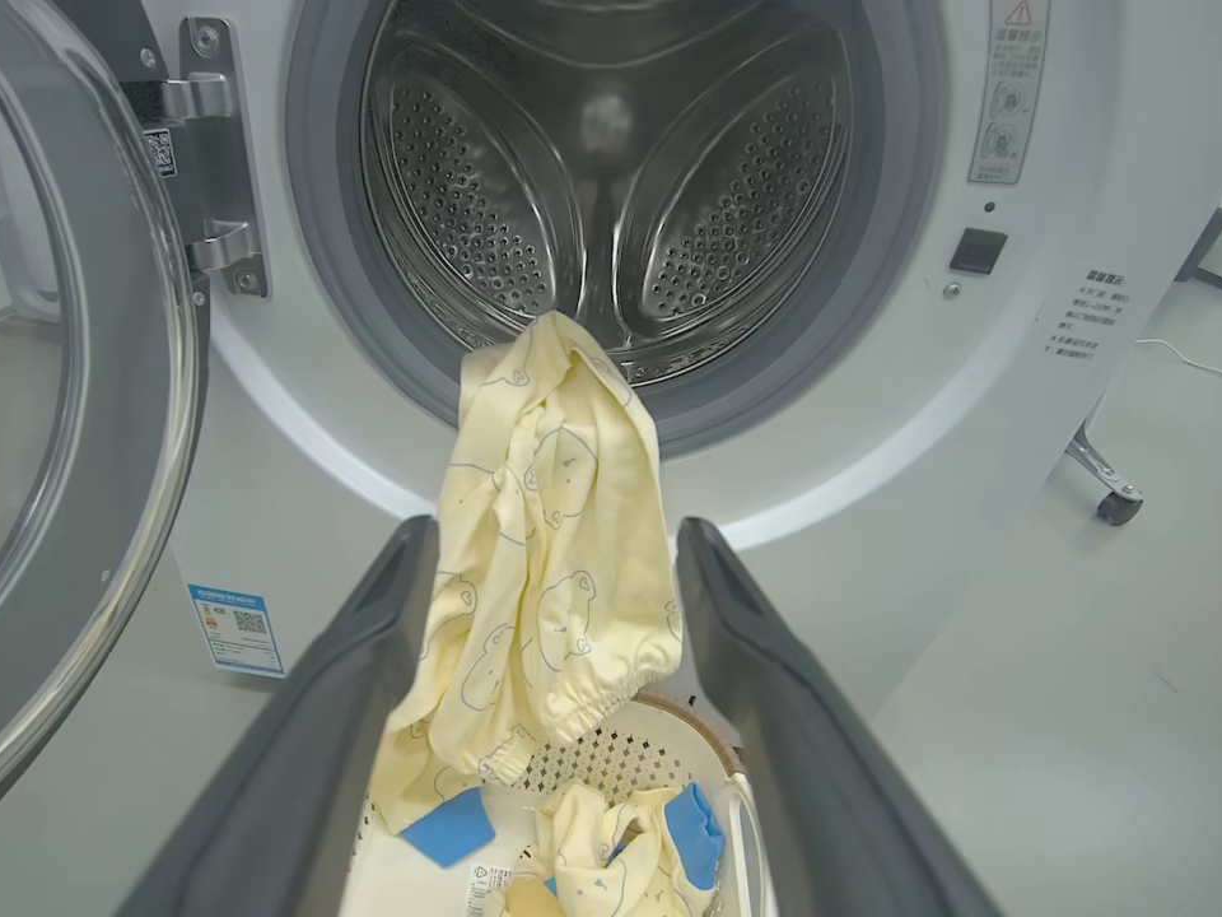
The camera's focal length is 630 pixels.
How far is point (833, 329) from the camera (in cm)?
34.3
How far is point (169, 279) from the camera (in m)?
0.210
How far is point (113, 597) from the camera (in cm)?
21.2
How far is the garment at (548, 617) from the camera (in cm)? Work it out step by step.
True size ~ 30.5 cm
Endpoints: (512, 781), (606, 355)
Apparent size = sqrt((606 - 512)**2 + (781 - 355)**2) = 436 px
Distance = focal length * true size / apparent size = 630 * 30.5 / 436 = 44.1 cm
